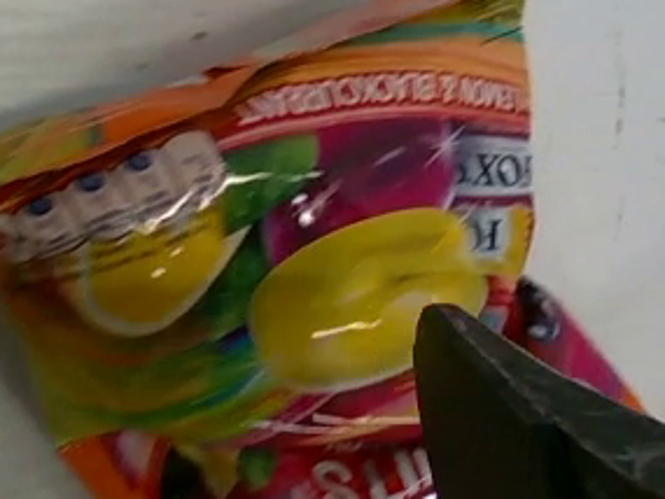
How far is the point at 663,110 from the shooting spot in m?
0.320

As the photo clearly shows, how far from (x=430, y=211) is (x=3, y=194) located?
0.080 m

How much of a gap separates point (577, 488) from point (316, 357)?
0.081 m

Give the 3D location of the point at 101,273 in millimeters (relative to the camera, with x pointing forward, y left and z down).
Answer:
(138, 35, 4)

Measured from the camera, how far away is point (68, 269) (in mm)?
136

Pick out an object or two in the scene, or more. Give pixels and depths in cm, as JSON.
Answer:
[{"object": "multicoloured fruit packet", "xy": [260, 234], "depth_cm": 15.3}]

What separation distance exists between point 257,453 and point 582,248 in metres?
0.166

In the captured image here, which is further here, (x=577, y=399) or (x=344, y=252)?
(x=344, y=252)

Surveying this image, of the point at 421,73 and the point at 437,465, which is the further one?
the point at 421,73

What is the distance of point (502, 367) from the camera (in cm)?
11.4

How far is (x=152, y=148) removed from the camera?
0.461 feet

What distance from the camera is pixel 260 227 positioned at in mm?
152

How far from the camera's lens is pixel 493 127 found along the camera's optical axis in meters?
0.187

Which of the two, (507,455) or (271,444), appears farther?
(271,444)

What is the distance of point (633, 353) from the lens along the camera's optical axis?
0.339m

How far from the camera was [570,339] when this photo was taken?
0.201 meters

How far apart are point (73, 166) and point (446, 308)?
6.0 centimetres

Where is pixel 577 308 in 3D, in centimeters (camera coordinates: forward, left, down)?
(30.4, -7.7, 1.9)
